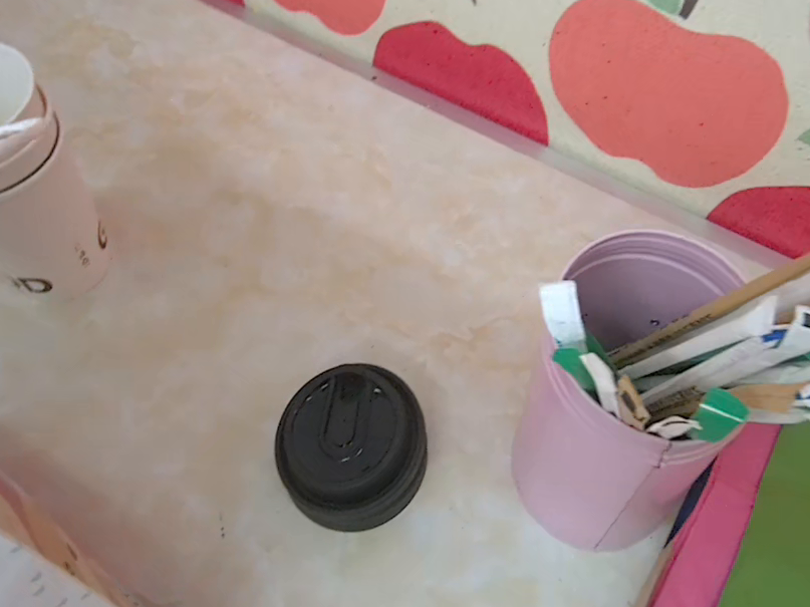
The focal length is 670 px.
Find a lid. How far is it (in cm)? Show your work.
Pixel: (349, 441)
Edge pixels: (275, 446), (426, 446)
Size in the image = 426 - 275 = 151 px
Physical size ≈ 8.6 cm
Depth = focal length × physical size / size in the image = 670 × 8.6 / 151 = 38.2 cm
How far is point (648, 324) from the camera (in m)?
0.369
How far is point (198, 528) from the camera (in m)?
0.398
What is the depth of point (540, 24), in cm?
53.2
